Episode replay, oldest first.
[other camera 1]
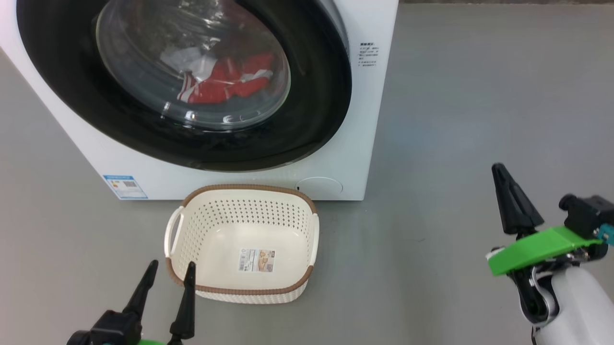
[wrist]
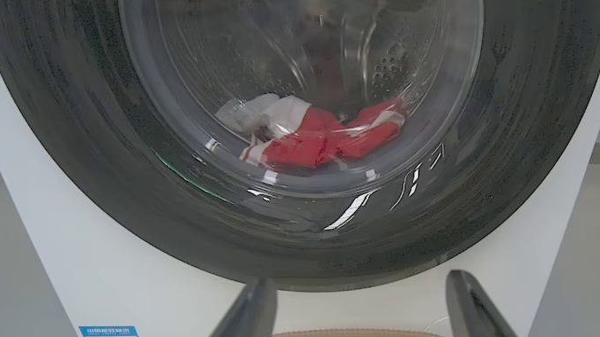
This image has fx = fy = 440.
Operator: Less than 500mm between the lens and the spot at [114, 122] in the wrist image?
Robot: Yes.
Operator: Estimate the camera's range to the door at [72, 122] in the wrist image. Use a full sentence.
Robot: Measured from the camera, the door at [72, 122] in the wrist image is 395mm away.
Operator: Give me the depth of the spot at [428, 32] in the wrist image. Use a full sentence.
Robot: The spot at [428, 32] in the wrist image lies at roughly 398mm from the camera.
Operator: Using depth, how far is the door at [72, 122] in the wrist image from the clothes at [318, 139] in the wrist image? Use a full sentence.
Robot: A string stretched from the door at [72, 122] in the wrist image to the clothes at [318, 139] in the wrist image would measure 228mm.
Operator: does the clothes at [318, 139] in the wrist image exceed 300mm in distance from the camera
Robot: Yes.
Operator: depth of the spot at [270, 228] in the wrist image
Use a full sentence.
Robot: The spot at [270, 228] in the wrist image lies at roughly 431mm from the camera.
